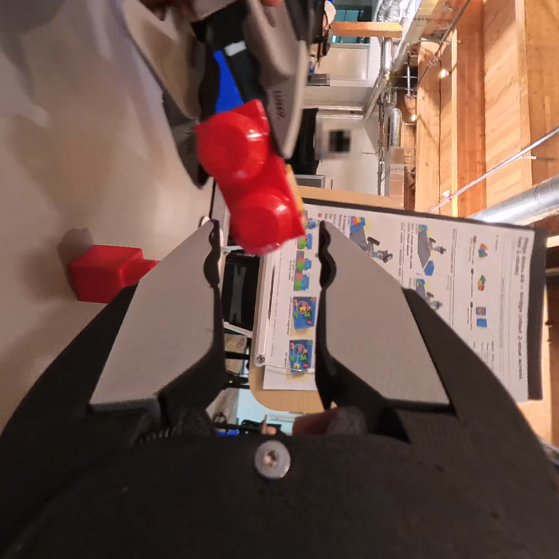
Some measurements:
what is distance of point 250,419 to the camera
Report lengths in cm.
511.6 centimetres
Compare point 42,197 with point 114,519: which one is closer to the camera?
point 114,519
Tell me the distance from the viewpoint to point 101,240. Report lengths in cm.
23.4 centimetres
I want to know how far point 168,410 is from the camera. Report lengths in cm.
6.6 centimetres
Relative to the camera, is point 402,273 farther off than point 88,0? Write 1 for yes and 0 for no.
1
